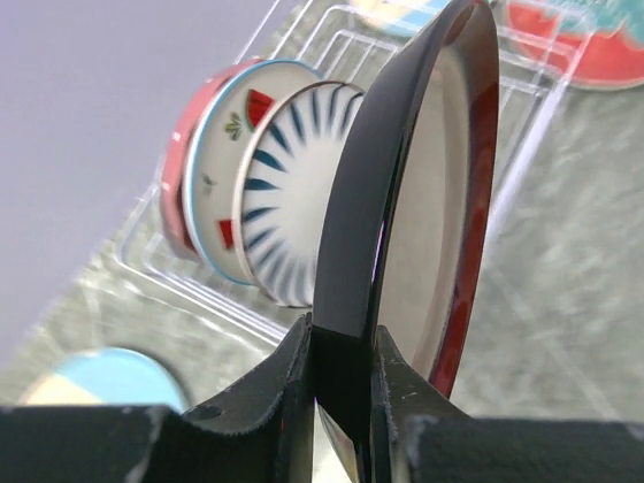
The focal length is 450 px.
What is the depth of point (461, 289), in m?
0.280
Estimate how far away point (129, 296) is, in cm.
52.5
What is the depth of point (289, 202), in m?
0.381
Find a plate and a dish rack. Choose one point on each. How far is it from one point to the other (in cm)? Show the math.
Plate: pixel (221, 138), depth: about 35.4 cm
Dish rack: pixel (326, 35), depth: about 58.9 cm
Offset in the image plane: about 21.9 cm
Depth offset = 58.9 - 35.4 = 23.5 cm
Straight-line distance = sqrt(offset in the image plane^2 + depth offset^2) = sqrt(21.9^2 + 23.5^2) = 32.1 cm
